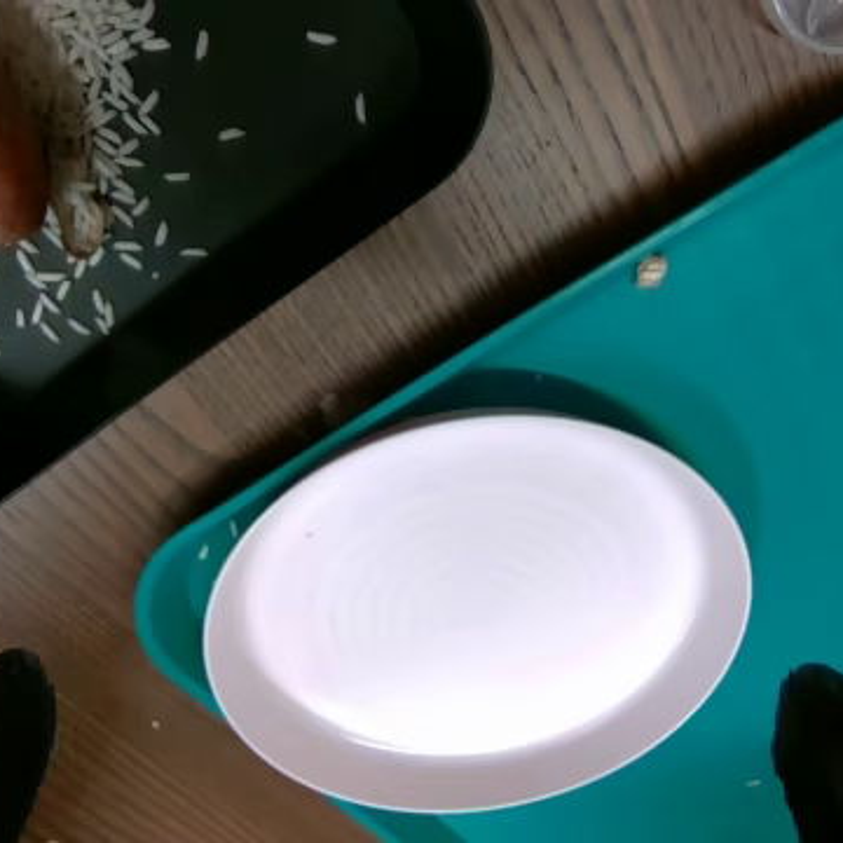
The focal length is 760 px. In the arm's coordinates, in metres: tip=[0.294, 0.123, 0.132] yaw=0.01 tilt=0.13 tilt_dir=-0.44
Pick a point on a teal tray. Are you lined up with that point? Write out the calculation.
Teal tray: pixel (785, 364)
Where the gripper would land: (356, 298)
Gap right in the image ≈ 0.135 m
Gap up in the image ≈ -0.023 m
Image right, in the arm's axes = (cos(yaw), sin(yaw)) = (cos(0.01), sin(0.01)) = (1.000, 0.010)
Image up, in the arm's axes = (-sin(yaw), cos(yaw)) = (-0.010, 1.000)
Move = gap right × image right + gap up × image up = 0.135 × (1.000, 0.010) + (-0.023) × (-0.010, 1.000) = (0.135, -0.022) m
Target = tip + move = (0.294, 0.123) + (0.135, -0.022) = (0.429, 0.101) m
Length of the move = √(0.135² + (-0.022)²) = 0.137 m
Lined up (within 0.02 m)? 0.137 ≥ 0.02, so no
